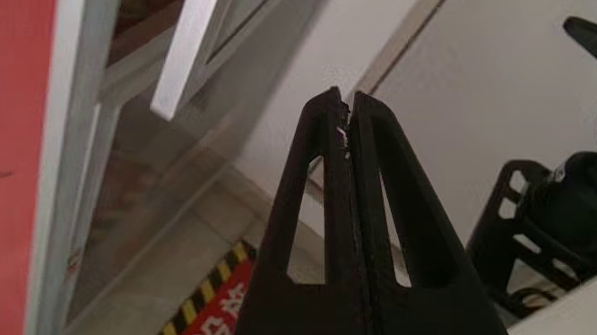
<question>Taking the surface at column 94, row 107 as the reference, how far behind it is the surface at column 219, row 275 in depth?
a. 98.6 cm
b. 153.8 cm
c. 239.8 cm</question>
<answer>a.</answer>
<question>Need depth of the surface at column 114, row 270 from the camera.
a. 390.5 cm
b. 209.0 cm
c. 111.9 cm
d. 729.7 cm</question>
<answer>c.</answer>
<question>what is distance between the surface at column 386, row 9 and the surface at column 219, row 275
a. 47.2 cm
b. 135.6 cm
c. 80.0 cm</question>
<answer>c.</answer>
